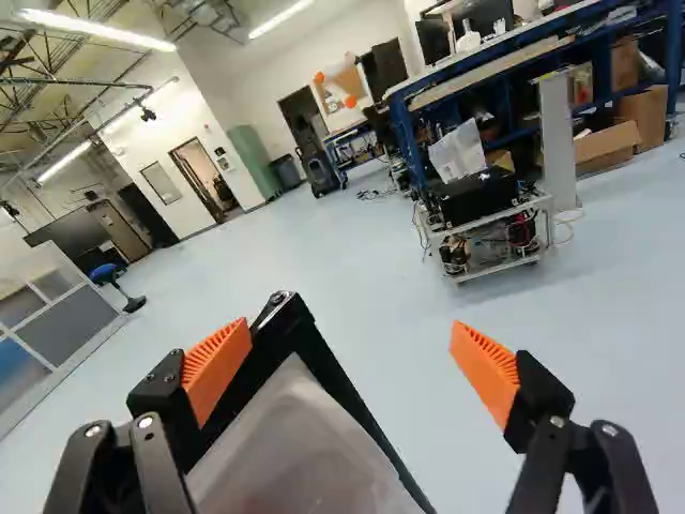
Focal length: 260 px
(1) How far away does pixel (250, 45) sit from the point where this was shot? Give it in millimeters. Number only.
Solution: 5886
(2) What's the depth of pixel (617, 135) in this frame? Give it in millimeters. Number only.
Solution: 1633
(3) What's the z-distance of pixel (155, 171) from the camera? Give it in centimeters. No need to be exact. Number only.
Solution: 669
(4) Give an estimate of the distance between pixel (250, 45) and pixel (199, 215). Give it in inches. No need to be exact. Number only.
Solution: 176
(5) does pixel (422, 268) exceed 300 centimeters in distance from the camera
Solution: no
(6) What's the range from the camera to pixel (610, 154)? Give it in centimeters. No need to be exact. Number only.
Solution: 171
